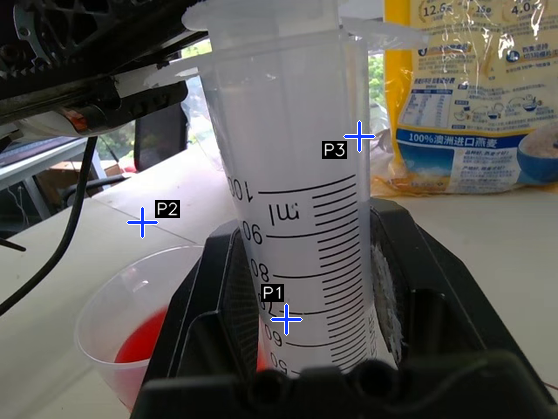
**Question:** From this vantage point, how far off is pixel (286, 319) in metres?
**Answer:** roughly 0.087 metres

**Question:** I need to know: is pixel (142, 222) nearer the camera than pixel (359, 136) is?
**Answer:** no

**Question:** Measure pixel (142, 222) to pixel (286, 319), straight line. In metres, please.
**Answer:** roughly 0.414 metres

